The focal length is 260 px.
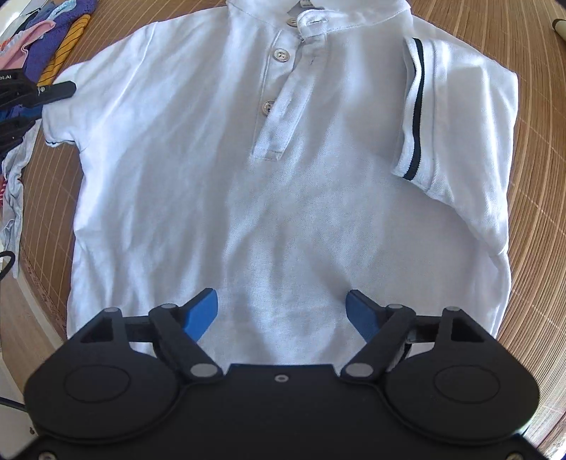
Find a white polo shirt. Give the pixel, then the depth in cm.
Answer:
(220, 170), 16.2 cm

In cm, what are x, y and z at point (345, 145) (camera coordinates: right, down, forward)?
(3.7, -5.3, 14.7)

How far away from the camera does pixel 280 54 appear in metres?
0.15

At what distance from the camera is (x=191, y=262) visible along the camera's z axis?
165 millimetres

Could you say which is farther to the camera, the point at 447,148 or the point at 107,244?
the point at 107,244

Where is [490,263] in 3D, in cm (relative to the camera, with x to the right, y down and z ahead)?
(12.5, 1.7, 12.3)

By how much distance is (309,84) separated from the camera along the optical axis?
0.15m

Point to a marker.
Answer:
(558,30)

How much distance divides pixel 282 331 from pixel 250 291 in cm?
3.1

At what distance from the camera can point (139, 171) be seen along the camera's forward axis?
17.4cm

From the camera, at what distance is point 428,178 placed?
128mm

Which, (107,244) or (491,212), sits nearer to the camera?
(491,212)

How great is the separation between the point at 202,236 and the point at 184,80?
0.397ft

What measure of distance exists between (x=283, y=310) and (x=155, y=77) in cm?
20.3

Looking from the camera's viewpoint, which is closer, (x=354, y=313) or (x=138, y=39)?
(x=354, y=313)

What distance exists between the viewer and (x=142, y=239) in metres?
0.17

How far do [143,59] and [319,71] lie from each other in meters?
0.16

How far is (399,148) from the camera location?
137mm

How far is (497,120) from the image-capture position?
0.12 m
